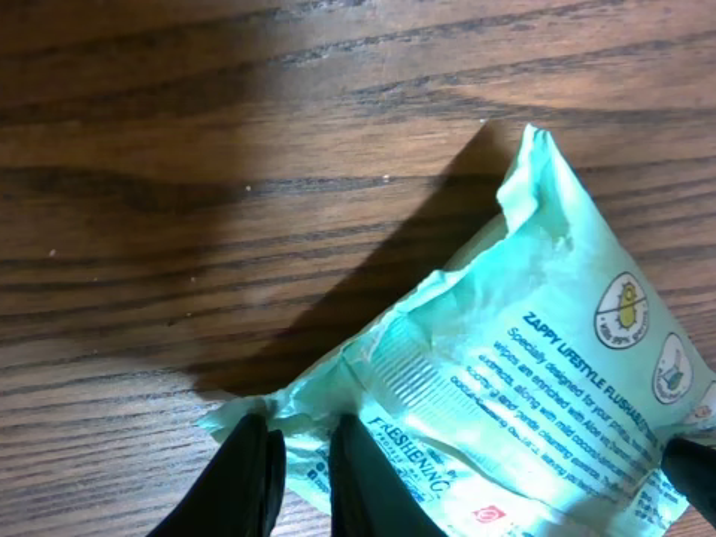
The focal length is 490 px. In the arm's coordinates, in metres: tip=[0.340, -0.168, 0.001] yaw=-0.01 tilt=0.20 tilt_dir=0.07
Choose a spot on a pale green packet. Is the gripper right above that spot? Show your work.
Pale green packet: pixel (522, 381)
Where the gripper would land: (285, 441)
Gap right in the picture ≈ 0.037 m
Gap up in the picture ≈ 0.020 m
Picture right, in the arm's axes = (cos(yaw), sin(yaw)) = (cos(-0.01), sin(-0.01)) = (1.000, -0.010)
Picture up, in the arm's axes = (-sin(yaw), cos(yaw)) = (0.010, 1.000)
Move = gap right × picture right + gap up × picture up = 0.037 × (1.000, -0.010) + 0.020 × (0.010, 1.000) = (0.037, 0.020) m
Target = tip + move = (0.340, -0.168) + (0.037, 0.020) = (0.377, -0.148) m
Length of the move = √(0.037² + 0.020²) = 0.042 m
Lined up (within 0.02 m)? 0.042 ≥ 0.02, so no
